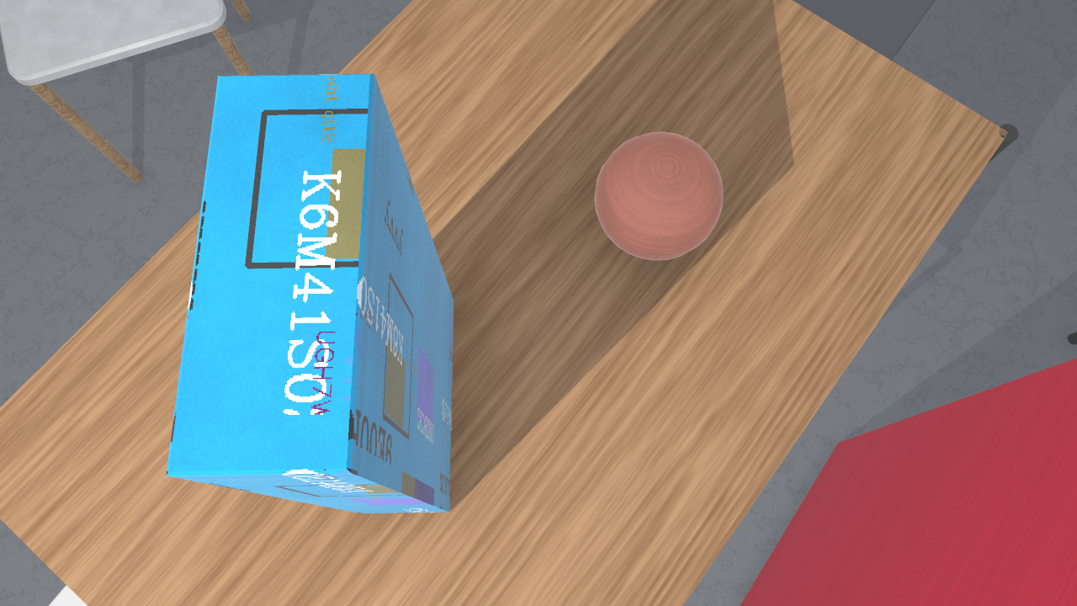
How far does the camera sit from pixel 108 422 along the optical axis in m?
0.341

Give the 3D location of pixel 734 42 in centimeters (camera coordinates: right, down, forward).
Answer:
(10.2, -13.6, 40.1)

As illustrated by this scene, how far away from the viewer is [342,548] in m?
0.325

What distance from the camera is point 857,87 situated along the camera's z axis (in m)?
0.393

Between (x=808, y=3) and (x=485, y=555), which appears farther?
(x=808, y=3)

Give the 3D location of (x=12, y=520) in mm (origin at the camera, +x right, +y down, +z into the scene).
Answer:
(-225, 93, 329)

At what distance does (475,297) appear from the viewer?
359 mm

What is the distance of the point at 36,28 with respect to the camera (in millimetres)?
1558

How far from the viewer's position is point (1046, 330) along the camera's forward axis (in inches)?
72.30

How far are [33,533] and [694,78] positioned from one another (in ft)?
1.216

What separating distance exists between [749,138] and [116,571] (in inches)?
13.73

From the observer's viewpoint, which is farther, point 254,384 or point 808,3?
point 808,3

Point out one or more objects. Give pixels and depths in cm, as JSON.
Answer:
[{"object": "ball", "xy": [659, 196], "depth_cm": 31.5}]

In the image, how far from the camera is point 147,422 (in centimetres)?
34.1

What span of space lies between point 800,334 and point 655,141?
0.370 ft

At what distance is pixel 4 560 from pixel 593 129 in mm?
1883

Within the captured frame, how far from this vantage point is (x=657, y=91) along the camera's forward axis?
39.2 cm

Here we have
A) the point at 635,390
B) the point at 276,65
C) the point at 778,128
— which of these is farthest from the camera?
the point at 276,65
